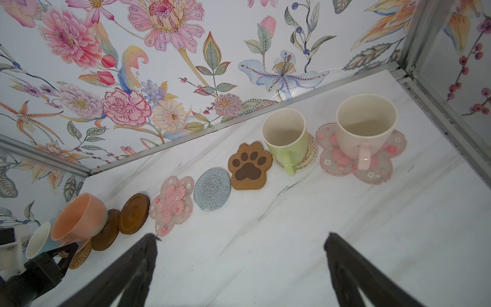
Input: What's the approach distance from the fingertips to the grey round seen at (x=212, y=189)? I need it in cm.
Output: 28.6 cm
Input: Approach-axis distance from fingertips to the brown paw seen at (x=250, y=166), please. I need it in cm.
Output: 29.9 cm
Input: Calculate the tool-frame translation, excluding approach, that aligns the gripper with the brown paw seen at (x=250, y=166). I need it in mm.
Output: right: 31 mm, down: 149 mm
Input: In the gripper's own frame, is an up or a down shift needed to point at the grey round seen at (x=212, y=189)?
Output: down
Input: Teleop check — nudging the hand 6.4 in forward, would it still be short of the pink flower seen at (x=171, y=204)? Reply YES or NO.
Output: YES
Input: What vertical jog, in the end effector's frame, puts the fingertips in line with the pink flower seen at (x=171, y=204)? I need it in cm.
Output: down: 26.4 cm
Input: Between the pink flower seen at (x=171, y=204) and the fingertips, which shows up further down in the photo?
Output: the fingertips
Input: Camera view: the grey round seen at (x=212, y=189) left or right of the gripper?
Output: left
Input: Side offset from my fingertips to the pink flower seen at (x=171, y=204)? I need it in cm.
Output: left: 18.3 cm
